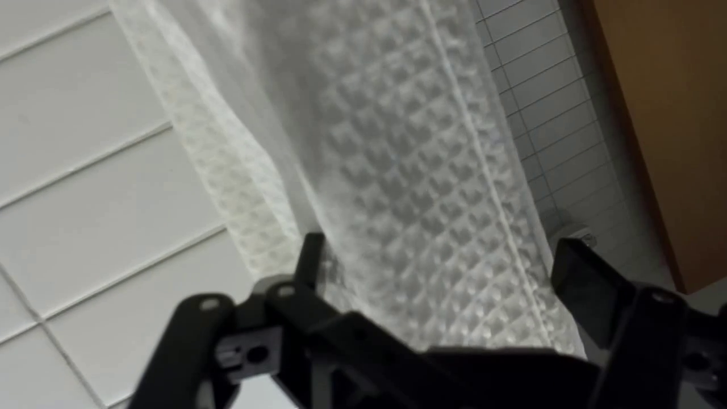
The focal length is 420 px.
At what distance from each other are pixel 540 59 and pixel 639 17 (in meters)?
0.254

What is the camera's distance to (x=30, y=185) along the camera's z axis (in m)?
0.254

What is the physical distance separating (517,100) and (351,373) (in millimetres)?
1313

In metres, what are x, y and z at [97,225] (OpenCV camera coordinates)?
(-0.169, 0.013, 0.264)

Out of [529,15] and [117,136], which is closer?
[117,136]

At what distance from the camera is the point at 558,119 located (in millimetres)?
1277

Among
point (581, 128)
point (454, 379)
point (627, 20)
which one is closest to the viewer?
point (454, 379)

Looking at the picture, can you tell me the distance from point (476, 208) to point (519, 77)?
1.228 metres

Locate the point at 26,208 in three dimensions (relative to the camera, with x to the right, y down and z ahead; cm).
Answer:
(-20.7, 0.3, 25.6)

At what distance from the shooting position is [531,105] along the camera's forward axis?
126.4 cm

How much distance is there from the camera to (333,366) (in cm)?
8.9

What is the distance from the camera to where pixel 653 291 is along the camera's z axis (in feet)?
0.385

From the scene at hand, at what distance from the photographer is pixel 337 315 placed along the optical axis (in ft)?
0.317

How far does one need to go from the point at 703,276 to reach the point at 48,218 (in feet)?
5.787

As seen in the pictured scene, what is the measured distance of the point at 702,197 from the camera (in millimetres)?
1301

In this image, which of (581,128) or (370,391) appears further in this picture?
(581,128)

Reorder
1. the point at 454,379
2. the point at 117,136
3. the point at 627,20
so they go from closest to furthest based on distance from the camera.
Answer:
the point at 454,379
the point at 117,136
the point at 627,20

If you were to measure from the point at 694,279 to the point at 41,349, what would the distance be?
173.6 centimetres

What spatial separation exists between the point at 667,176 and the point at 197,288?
144.1 centimetres

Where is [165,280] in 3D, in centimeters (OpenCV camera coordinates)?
(-13.1, 5.0, 27.5)

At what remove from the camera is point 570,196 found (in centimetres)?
134.8

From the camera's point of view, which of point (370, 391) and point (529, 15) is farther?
point (529, 15)

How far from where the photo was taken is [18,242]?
25.8 cm
